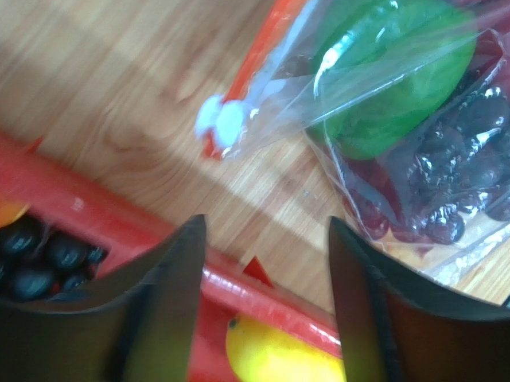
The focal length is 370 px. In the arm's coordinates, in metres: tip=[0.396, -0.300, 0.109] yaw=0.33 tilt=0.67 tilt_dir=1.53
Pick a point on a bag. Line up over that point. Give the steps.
Bag: pixel (439, 70)
Spot straight below the gripper: (227, 171)
Gap right in the picture ≈ 0.089 m
Gap up in the picture ≈ 0.063 m
Picture right, in the arm's axes = (cos(yaw), sin(yaw)) = (cos(0.33), sin(0.33)) = (0.946, 0.324)
Picture up, in the arm's axes = (-sin(yaw), cos(yaw)) = (-0.324, 0.946)
Move = gap right × picture right + gap up × picture up = 0.089 × (0.946, 0.324) + 0.063 × (-0.324, 0.946) = (0.064, 0.088) m
Target = tip + move = (0.396, -0.300) + (0.064, 0.088) = (0.460, -0.212) m
Length of the move = √(0.064² + 0.088²) = 0.109 m
Already lined up (within 0.02 m)? 0.109 ≥ 0.02, so no
